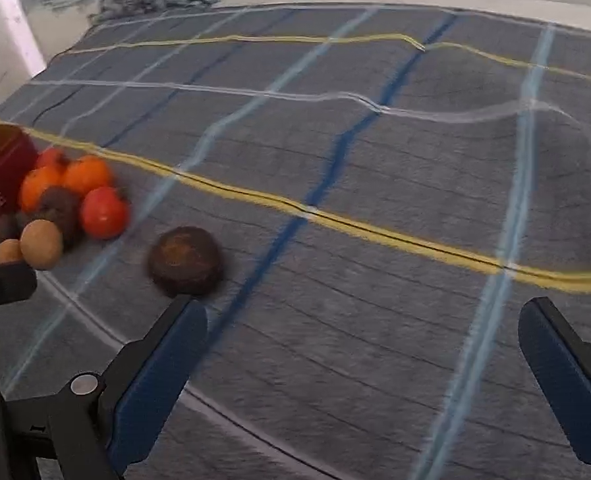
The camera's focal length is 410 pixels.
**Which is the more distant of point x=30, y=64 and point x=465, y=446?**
point x=30, y=64

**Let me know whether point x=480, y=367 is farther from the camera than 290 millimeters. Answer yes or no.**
no

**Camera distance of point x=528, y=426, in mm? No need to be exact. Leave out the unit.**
117

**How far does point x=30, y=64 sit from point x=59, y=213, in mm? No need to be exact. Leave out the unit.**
1155

